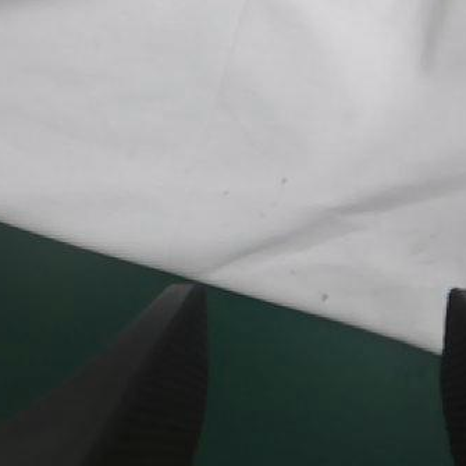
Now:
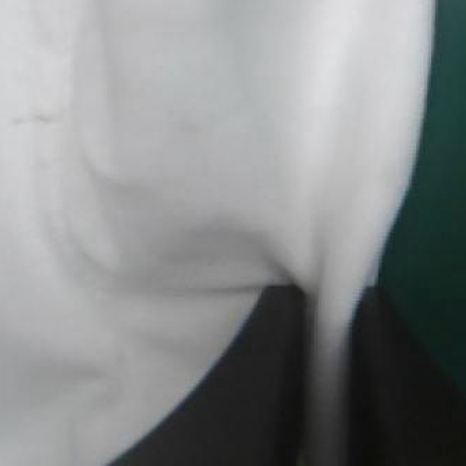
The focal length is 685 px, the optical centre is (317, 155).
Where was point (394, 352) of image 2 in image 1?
on the gripper
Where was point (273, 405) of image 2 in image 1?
on the gripper
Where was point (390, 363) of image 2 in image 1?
on the gripper
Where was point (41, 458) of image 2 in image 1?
out of view
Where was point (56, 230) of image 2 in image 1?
out of view
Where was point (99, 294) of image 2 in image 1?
out of view
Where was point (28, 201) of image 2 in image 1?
out of view
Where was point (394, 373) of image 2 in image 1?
on the gripper
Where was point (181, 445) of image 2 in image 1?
on the gripper
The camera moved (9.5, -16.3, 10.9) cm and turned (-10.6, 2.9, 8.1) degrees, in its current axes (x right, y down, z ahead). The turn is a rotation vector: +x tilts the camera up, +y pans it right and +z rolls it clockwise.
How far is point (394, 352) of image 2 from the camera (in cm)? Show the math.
Match in image 1: it moves with the camera, so can't triangulate
Depth by eye ~ 9.4 cm
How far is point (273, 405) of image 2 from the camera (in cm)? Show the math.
Match in image 1: it moves with the camera, so can't triangulate
Depth by eye ~ 8.2 cm
